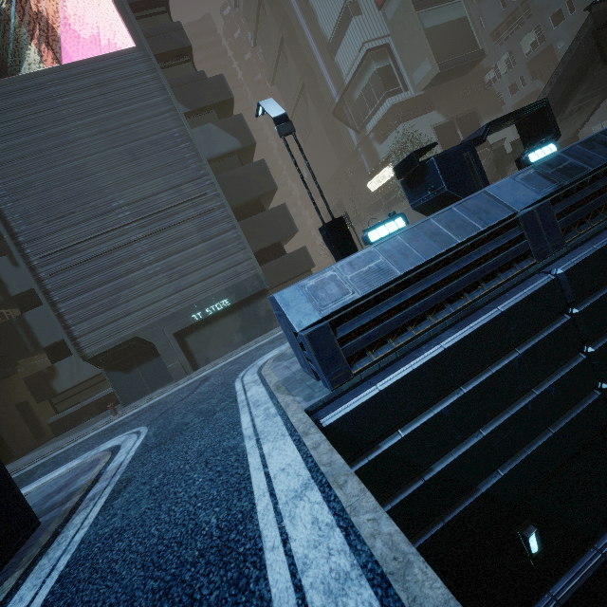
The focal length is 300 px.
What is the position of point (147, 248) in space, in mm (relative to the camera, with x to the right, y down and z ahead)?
(-7462, -2608, 14516)

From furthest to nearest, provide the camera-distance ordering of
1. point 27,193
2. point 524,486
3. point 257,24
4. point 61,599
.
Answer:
point 257,24
point 27,193
point 524,486
point 61,599

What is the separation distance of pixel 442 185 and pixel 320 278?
5.70 metres

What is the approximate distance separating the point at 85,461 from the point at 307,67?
42996mm

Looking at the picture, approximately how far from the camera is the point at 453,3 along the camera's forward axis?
1046 inches

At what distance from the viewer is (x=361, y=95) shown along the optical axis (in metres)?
31.2

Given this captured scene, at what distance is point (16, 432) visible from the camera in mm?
16688

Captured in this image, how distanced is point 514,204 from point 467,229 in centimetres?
180

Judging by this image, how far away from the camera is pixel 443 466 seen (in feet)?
18.3

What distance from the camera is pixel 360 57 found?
2825 cm

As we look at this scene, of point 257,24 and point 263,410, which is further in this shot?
point 257,24

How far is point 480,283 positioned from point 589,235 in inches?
130

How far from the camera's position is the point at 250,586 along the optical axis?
2566 millimetres

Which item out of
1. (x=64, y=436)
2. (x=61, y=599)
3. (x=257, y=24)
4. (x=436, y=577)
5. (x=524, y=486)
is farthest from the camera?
(x=257, y=24)

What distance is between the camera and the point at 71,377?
1619cm

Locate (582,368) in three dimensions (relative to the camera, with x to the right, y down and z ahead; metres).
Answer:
(5.98, 1.39, 6.50)

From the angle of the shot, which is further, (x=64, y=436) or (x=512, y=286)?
(x=64, y=436)

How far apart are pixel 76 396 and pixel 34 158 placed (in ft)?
39.3

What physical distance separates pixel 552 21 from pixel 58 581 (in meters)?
51.0

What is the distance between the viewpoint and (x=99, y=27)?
30.9 meters

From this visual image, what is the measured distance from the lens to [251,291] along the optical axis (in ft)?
51.7

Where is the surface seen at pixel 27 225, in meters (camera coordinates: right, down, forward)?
(-12.08, -3.43, 13.30)

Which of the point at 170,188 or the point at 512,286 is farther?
the point at 170,188
